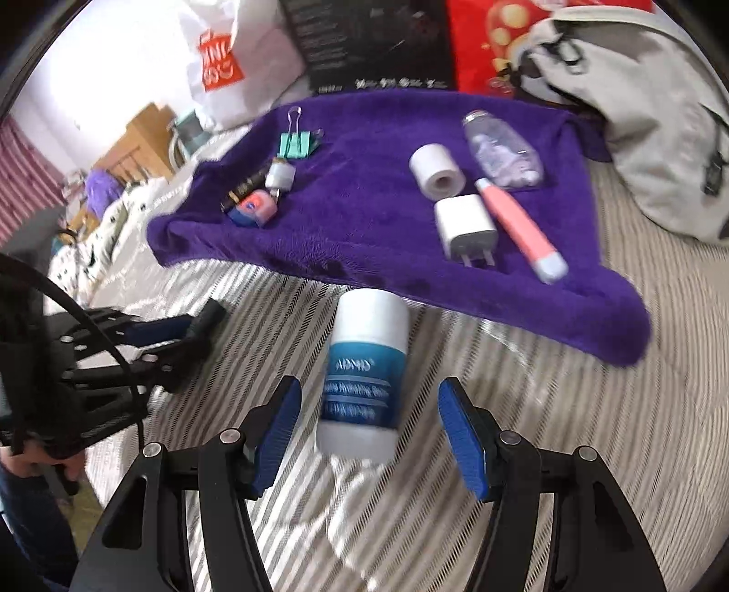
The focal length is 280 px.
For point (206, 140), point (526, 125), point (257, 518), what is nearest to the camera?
point (257, 518)

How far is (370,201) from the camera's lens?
0.635 ft

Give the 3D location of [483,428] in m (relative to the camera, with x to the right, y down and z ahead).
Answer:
(0.036, 0.038, 0.078)

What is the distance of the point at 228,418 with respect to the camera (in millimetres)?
149

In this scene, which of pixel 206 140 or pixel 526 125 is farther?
pixel 206 140

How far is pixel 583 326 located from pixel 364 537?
0.143 metres

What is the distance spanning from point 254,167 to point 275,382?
236 millimetres

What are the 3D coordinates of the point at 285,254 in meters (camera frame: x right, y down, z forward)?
(-0.048, -0.032, 0.152)

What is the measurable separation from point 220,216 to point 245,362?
15.6 cm

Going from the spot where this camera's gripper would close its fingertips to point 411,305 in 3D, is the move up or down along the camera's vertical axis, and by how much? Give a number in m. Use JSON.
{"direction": "up", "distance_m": 0.039}

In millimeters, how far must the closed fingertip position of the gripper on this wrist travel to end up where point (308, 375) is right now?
42

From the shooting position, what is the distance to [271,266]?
181mm

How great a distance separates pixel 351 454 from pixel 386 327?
0.186 ft

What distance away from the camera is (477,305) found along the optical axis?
0.123 m

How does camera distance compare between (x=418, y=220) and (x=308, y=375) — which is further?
(x=418, y=220)

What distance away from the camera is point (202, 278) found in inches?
8.32

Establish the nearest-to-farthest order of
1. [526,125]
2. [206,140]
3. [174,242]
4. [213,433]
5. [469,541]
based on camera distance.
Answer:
[469,541]
[213,433]
[526,125]
[174,242]
[206,140]

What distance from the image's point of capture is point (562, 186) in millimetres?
150

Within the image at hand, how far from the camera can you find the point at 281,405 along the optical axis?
9.3 cm

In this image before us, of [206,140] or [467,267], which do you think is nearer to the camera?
[467,267]

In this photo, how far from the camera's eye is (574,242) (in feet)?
0.403

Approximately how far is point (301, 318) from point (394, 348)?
7.3 cm

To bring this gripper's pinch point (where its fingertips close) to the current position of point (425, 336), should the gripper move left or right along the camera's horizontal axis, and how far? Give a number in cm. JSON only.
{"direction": "right", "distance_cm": 2.8}

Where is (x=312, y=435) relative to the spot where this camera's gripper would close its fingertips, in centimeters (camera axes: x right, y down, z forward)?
(-3.2, 3.0, 0.6)

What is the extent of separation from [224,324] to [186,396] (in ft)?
0.203

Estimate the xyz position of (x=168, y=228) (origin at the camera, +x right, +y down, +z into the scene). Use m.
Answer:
(-0.187, -0.075, 0.202)

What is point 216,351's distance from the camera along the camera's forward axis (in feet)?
0.570
